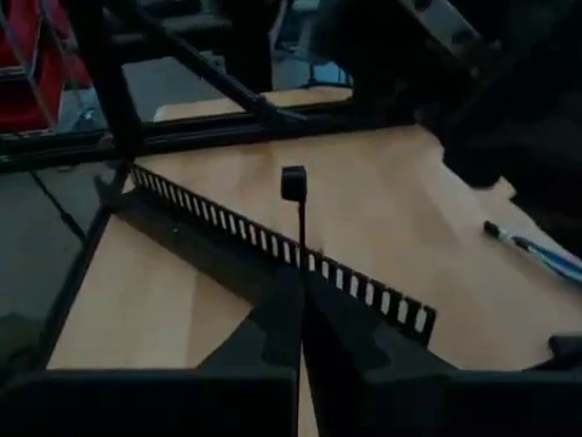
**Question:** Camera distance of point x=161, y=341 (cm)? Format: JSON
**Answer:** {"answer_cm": 32.5}

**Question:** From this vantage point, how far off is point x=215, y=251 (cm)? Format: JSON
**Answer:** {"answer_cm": 35.8}

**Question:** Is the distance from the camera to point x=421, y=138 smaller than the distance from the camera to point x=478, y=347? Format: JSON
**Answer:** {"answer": false}

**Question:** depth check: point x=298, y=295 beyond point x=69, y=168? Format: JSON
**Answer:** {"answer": false}

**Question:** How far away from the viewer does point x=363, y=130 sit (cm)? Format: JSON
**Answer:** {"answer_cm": 59.2}

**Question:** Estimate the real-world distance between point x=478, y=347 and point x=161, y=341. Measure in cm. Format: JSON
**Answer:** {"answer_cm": 25.3}

